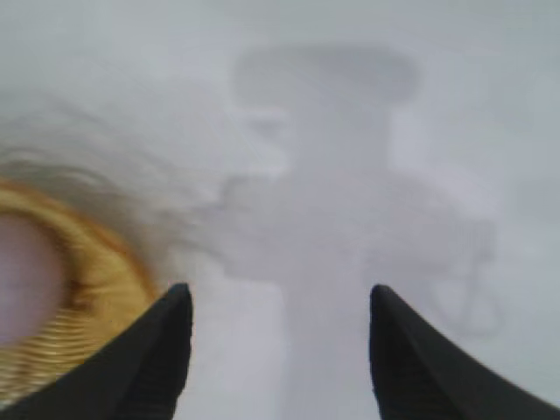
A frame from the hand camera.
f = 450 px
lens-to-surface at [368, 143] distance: 8.6 in
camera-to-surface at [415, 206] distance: 8.6 in
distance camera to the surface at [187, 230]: 9.0 in
